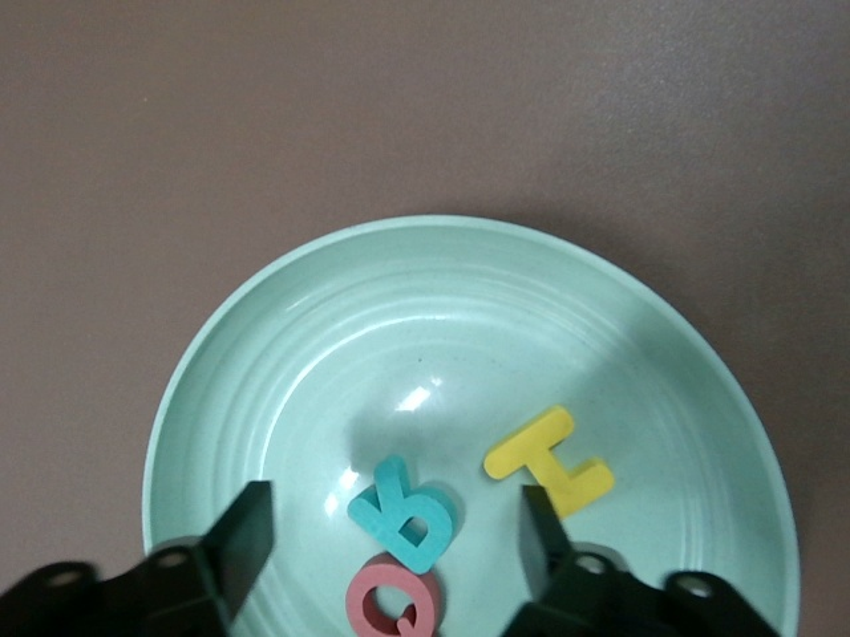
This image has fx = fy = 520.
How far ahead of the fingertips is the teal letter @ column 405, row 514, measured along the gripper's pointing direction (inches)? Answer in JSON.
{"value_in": 0.3}
